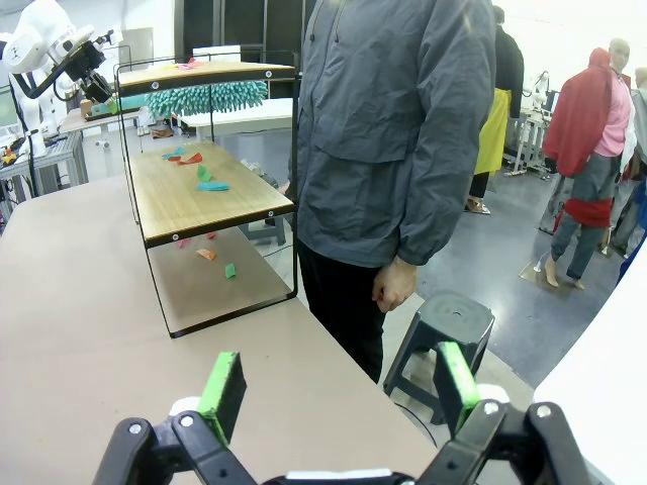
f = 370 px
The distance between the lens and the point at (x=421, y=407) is 1334 mm.
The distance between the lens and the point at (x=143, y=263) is 634 mm.
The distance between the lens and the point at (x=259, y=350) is 478 mm.
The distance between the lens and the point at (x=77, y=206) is 836 mm.
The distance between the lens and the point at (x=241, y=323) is 520 mm.
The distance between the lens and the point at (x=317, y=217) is 716 mm.
